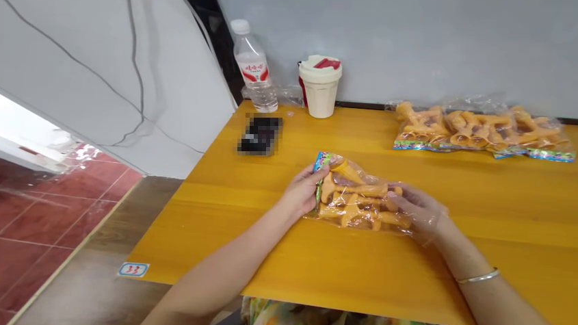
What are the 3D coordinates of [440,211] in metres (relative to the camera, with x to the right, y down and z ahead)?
(0.216, 0.090, 0.269)

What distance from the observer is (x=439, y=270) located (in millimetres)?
264

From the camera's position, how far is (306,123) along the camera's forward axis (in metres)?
0.584

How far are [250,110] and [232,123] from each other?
0.243ft

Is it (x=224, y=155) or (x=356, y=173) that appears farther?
(x=224, y=155)

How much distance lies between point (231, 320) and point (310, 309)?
0.233m

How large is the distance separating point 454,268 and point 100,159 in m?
2.297

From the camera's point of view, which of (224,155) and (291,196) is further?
(224,155)

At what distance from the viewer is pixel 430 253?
10.68 inches

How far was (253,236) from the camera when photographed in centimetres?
30.6

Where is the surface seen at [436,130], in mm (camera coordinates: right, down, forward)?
(323, -96, 451)

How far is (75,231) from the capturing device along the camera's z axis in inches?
56.70

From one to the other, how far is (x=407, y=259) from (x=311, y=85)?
478mm

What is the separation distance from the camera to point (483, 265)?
224 mm

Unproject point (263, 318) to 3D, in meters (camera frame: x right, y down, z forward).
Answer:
(-0.060, 0.450, 0.420)

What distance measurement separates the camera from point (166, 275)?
1.155 ft

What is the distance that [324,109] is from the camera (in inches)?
21.82

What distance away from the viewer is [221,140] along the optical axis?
55.4cm

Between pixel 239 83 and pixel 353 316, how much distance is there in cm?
82.2

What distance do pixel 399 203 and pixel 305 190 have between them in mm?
151
